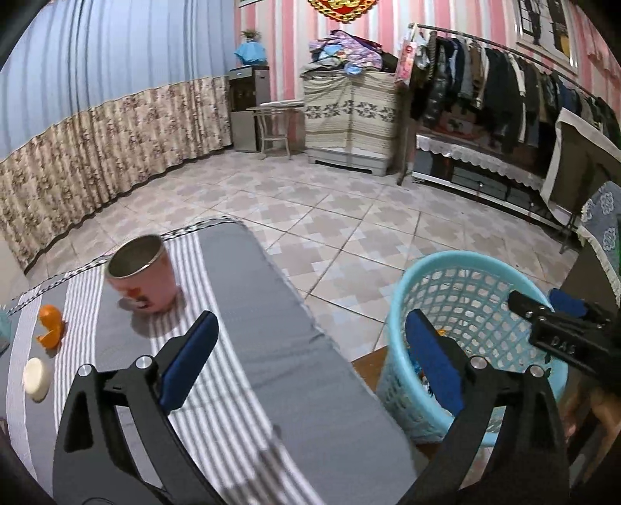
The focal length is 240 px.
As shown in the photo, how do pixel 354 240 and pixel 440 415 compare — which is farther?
pixel 354 240

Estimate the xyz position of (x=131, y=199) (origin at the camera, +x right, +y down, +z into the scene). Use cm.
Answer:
(-162.5, -43.3, 169.7)

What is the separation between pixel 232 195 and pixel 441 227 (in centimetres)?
136.9

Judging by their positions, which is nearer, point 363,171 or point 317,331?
point 317,331

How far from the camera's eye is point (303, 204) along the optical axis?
1.45 metres

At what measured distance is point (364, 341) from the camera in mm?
717

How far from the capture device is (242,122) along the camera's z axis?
2.38 metres

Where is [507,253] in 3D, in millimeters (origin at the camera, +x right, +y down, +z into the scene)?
(1139, 40, 1047)

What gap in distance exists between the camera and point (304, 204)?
144.7 cm

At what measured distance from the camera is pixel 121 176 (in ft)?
5.50

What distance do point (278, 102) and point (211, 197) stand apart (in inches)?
49.81

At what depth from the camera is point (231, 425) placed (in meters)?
0.14

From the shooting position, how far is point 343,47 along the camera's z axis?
1.40 meters

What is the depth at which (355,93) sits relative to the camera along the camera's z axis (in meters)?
1.54

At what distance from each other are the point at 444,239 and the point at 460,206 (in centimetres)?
54.6

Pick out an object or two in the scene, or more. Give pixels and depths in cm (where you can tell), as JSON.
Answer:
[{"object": "pink metal-lined cup", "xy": [142, 280], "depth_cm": 18.7}, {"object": "basket", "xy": [466, 258], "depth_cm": 27.1}, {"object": "orange peel", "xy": [51, 324]}, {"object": "striped grey tablecloth", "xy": [248, 311], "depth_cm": 23.7}]

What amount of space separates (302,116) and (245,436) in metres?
2.52

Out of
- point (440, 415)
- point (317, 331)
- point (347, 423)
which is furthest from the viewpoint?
point (317, 331)
